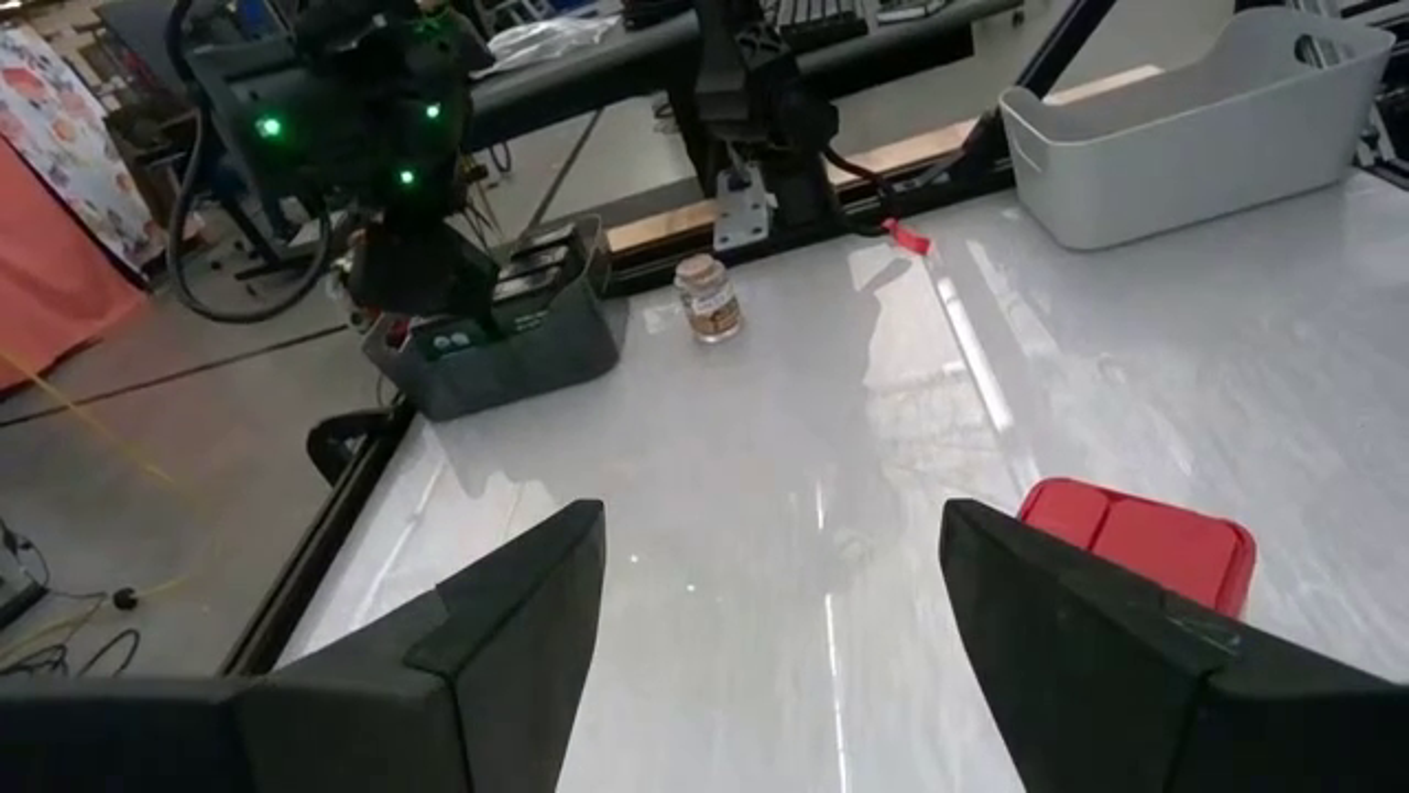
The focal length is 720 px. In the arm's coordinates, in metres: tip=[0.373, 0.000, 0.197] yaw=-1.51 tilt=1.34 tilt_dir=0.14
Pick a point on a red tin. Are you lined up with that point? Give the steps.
Red tin: at (1134, 542)
Where the gripper would land if it went straight down: below the image
Gap right in the image ≈ 0.091 m
Gap up in the image ≈ 0.079 m
Image right, in the arm's axes = (cos(yaw), sin(yaw)) = (cos(-1.51), sin(-1.51)) = (0.061, -0.998)
Image up, in the arm's axes = (-sin(yaw), cos(yaw)) = (0.998, 0.061)
Move = gap right × image right + gap up × image up = 0.091 × (0.061, -0.998) + 0.079 × (0.998, 0.061) = (0.084, -0.086) m
Target = tip + move = (0.373, 0.000) + (0.084, -0.086) = (0.457, -0.086) m
Length of the move = √(0.084² + (-0.086)²) = 0.120 m
Lined up (within 0.02 m)? 0.120 ≥ 0.02, so no
